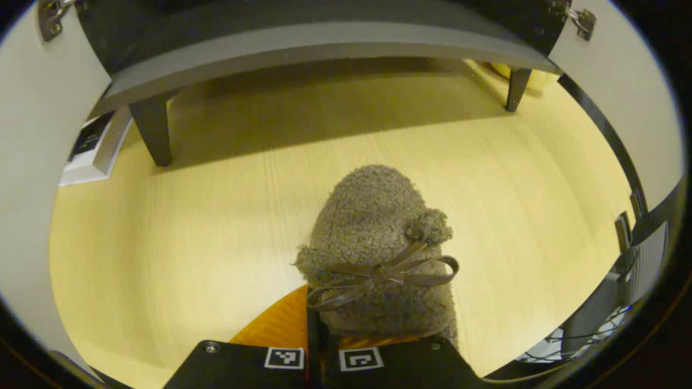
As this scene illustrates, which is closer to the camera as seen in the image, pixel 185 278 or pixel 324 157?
pixel 185 278

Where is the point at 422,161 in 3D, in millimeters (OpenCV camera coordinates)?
(91, -42, 271)

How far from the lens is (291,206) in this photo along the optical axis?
0.754ft

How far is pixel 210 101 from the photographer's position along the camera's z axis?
0.289 meters

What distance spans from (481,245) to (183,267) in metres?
0.304

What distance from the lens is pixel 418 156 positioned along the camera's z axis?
274 millimetres

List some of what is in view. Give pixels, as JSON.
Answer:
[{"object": "shoe cabinet", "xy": [316, 41]}, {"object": "fuzzy shoe", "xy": [381, 244]}]

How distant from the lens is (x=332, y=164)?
258mm

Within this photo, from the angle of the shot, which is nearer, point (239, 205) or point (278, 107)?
point (239, 205)

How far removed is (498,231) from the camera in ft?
0.777

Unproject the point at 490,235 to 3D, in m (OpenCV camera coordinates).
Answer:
(0.164, 0.056, 0.234)

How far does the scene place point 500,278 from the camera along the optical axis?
8.29 inches

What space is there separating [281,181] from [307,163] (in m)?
0.037

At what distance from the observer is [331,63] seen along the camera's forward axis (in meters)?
0.346

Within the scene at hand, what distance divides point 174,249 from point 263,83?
0.288m

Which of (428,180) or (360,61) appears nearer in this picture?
(428,180)

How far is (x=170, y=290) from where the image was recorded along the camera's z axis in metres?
0.172
